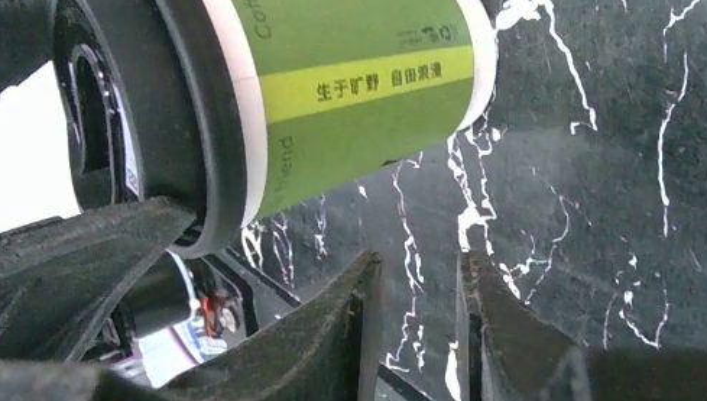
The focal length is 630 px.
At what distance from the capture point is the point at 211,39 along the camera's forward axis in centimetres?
14.9

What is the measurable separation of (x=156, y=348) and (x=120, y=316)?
0.371 feet

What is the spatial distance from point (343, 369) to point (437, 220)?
0.16m

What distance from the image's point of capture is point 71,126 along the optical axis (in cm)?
19.5

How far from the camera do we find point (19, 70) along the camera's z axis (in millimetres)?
197

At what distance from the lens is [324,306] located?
108 mm

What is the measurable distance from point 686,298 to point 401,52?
113mm

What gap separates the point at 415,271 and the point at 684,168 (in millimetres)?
147

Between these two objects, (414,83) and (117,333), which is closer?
(414,83)

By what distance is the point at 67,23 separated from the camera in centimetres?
17.9

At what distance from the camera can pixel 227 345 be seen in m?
0.54

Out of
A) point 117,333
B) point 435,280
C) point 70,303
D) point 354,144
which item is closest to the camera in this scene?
point 70,303

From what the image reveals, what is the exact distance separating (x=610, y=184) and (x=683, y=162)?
0.03m

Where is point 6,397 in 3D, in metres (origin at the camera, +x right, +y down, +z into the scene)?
(-0.018, 0.010, 0.036)

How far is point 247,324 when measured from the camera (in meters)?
0.49

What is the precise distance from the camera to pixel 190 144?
0.15 metres

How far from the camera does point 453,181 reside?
0.823ft

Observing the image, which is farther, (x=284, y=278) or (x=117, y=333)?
(x=117, y=333)

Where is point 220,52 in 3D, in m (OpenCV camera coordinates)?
(-0.030, -0.034, 0.150)

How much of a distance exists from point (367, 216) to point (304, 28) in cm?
15.6

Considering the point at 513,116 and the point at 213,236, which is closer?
the point at 213,236

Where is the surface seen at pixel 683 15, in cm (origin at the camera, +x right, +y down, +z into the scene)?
(8.7, -4.9, 15.4)

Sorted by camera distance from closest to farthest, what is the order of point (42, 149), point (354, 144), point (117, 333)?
1. point (354, 144)
2. point (117, 333)
3. point (42, 149)
